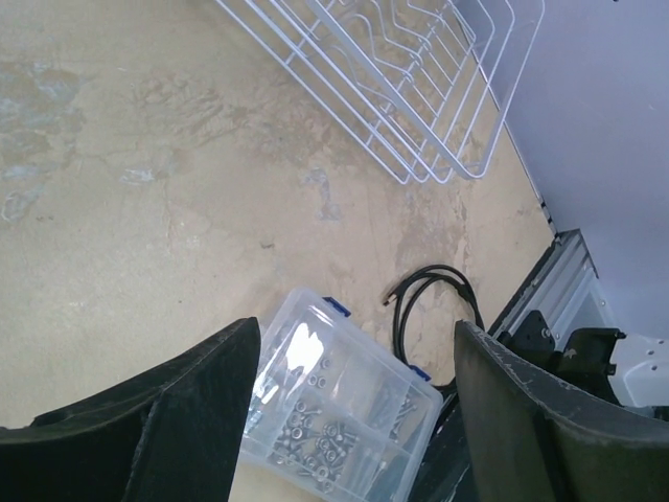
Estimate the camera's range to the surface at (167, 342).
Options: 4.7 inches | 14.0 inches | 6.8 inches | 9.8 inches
14.0 inches
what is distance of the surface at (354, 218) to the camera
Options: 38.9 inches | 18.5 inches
18.5 inches
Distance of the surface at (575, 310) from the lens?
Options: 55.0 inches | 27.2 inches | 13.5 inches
27.2 inches
